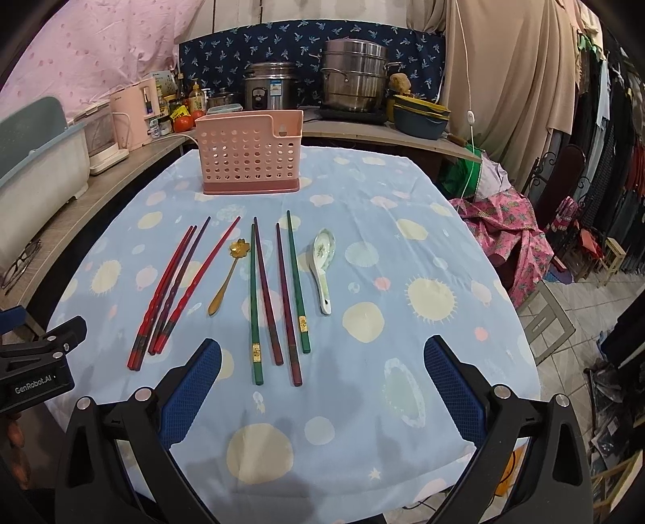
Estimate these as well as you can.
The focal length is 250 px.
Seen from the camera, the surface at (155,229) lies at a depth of 34 centimetres.
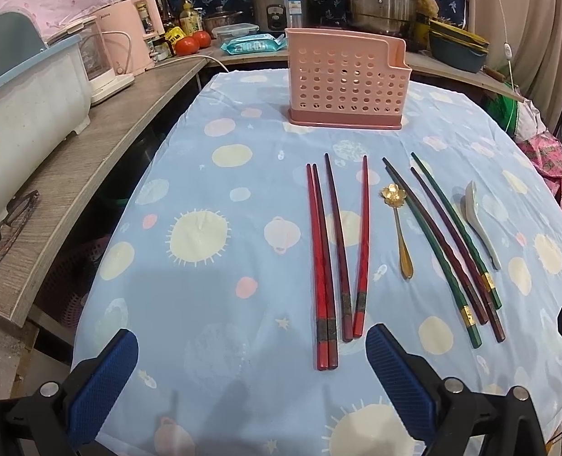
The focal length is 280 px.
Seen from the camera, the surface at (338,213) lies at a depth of 28 centimetres.
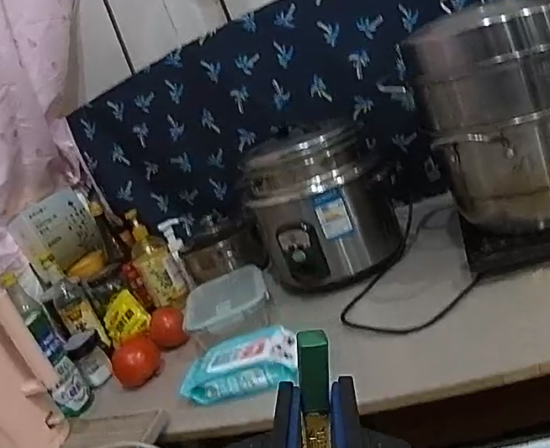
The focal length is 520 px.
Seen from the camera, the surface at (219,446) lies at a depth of 66 centimetres.
